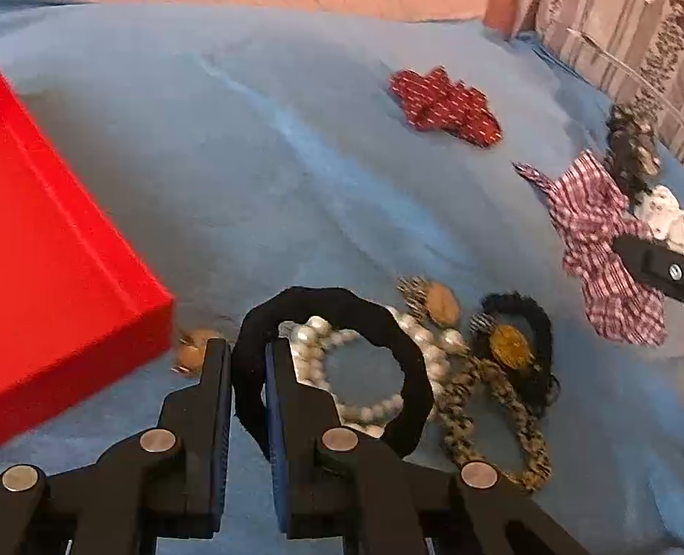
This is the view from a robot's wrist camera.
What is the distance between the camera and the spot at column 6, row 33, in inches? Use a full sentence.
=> The spot at column 6, row 33 sits 11.1 in from the camera.
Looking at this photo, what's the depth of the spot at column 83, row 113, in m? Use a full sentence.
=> The camera sees the spot at column 83, row 113 at a depth of 0.243 m.
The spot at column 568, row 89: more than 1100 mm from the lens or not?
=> no
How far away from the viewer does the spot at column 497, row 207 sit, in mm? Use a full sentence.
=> The distance from the camera to the spot at column 497, row 207 is 315 mm.
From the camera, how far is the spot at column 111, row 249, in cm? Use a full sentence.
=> Seen from the camera, the spot at column 111, row 249 lies at a depth of 16.7 cm.
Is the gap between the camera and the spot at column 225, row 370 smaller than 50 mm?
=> no
